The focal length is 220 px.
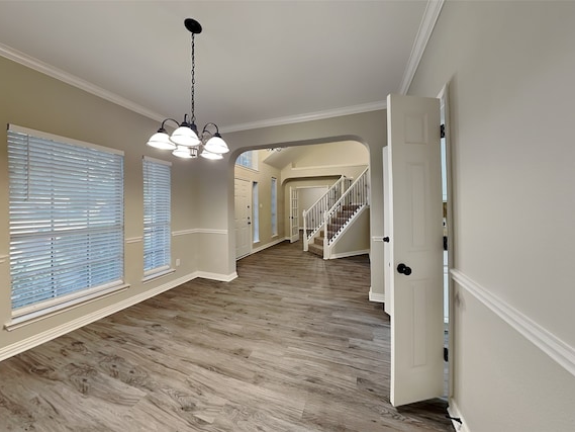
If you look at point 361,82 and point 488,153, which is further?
point 361,82

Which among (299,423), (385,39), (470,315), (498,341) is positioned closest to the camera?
(498,341)

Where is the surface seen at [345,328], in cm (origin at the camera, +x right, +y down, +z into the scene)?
(65, 123, 235)

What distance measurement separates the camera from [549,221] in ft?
2.12

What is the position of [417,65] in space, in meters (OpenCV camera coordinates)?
(1.21, -1.39, 1.93)

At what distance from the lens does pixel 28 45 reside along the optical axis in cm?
200

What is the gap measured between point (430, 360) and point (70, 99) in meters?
4.16

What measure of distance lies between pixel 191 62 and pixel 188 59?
42 millimetres

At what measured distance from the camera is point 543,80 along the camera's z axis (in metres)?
0.66

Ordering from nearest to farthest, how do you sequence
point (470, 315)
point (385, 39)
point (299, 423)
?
1. point (470, 315)
2. point (299, 423)
3. point (385, 39)

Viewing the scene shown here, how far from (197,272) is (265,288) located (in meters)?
1.47

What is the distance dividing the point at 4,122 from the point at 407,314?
369 centimetres

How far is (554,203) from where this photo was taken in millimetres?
627

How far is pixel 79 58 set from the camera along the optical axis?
2151 mm

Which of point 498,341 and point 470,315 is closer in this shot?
point 498,341

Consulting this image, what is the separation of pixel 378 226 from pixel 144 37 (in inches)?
124

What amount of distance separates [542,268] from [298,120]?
3.15 metres

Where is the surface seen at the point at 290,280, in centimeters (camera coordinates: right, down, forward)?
(8, 117, 393)

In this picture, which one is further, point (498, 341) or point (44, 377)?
point (44, 377)

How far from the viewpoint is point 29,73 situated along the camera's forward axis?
7.24 feet

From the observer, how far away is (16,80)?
7.00ft

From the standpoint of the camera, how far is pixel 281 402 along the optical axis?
1.49 m

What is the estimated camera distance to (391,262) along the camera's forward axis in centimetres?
139
